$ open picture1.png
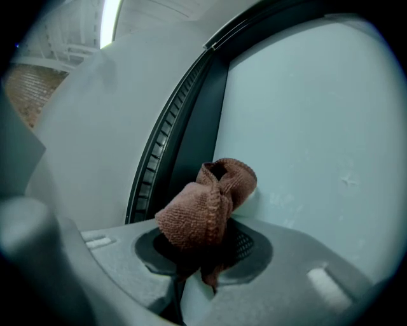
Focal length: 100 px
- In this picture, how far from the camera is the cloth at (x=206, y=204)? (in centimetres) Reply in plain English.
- I'd estimate 6.1 cm.
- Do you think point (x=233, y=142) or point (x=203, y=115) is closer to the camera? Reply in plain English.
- Point (x=233, y=142).
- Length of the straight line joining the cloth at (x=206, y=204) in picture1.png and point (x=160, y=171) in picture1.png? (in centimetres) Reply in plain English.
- roughly 7.0 cm
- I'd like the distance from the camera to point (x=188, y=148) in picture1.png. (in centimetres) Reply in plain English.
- Estimated at 13.0 cm.
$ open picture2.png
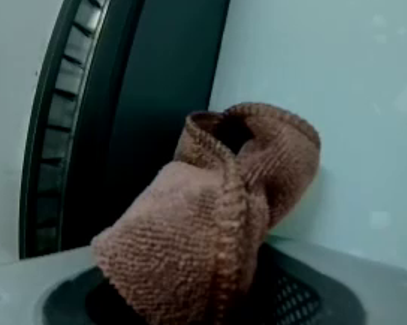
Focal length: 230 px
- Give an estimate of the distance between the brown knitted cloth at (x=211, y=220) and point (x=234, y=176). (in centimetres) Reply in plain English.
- ~1.5 cm
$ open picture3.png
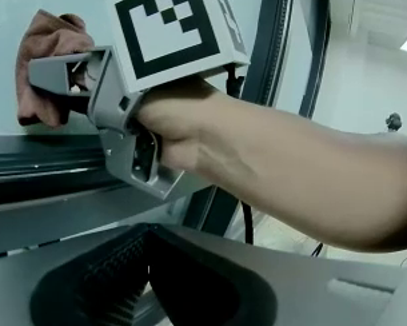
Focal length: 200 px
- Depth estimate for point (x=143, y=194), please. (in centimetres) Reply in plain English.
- It's roughly 31.9 cm from the lens.
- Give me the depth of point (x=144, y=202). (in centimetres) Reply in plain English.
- Roughly 33.2 cm.
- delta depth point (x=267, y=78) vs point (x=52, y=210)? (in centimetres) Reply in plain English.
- It's 44.5 cm deeper.
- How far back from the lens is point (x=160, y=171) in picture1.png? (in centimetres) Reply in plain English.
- Looks like 10.4 cm.
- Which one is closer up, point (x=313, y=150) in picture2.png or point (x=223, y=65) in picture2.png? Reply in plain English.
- Looks like point (x=313, y=150) in picture2.png.
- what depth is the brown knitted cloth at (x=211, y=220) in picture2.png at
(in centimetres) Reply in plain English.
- Approximately 6.6 cm.
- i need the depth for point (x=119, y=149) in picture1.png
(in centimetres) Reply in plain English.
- It's roughly 13.9 cm from the lens.
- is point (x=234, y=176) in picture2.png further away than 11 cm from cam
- No
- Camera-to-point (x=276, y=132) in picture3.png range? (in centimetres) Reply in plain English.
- The camera is 13.0 cm from point (x=276, y=132) in picture3.png.
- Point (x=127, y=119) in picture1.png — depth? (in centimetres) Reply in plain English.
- It's about 14.9 cm away.
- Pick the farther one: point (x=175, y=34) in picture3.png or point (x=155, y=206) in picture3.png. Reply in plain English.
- It would be point (x=155, y=206) in picture3.png.
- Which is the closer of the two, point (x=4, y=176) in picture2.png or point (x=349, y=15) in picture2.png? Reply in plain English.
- Point (x=349, y=15) in picture2.png.
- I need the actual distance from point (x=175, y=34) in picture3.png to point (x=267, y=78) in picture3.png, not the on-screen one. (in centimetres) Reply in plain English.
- My estimate is 62.5 cm.
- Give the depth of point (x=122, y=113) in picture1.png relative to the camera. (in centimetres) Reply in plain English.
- Around 14.3 cm.
